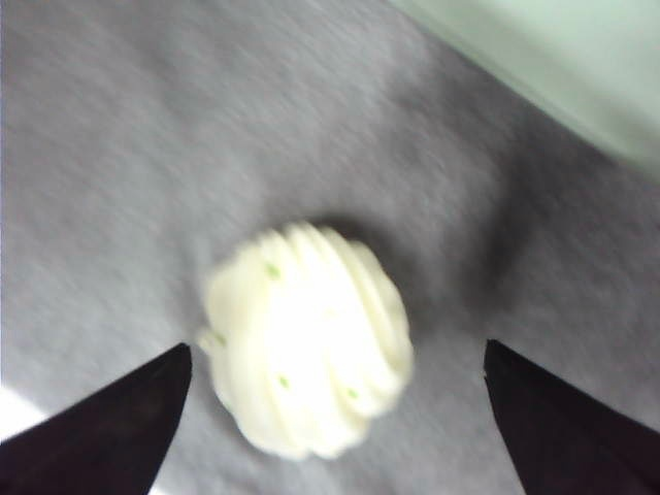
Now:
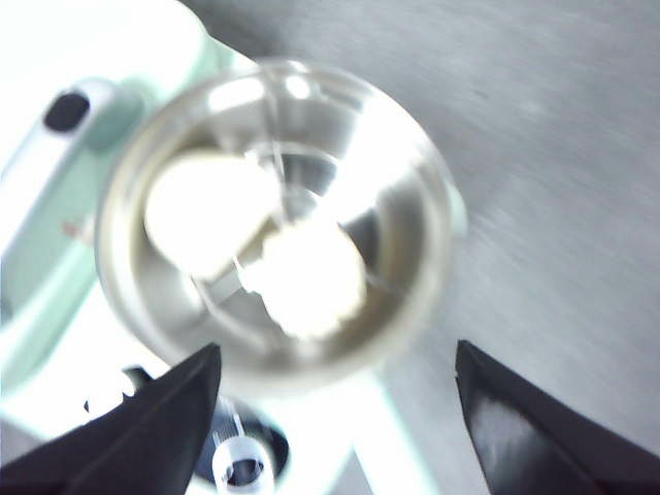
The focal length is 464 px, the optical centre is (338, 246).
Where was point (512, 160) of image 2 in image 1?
out of view
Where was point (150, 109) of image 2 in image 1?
out of view
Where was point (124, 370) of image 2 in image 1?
out of view
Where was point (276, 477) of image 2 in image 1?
out of view
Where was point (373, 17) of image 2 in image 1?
out of view
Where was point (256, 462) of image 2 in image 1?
out of view
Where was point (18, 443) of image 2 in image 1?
out of view
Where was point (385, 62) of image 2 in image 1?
out of view
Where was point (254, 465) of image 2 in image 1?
out of view
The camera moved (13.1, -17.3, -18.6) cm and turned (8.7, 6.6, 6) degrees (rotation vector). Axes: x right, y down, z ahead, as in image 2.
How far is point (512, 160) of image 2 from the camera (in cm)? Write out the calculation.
Same point in image 1: out of view, so can't triangulate
Estimated depth ≈ 36.0 cm
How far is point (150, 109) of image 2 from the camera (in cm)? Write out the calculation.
Same point in image 1: out of view, so can't triangulate
Estimated depth ≈ 23.9 cm
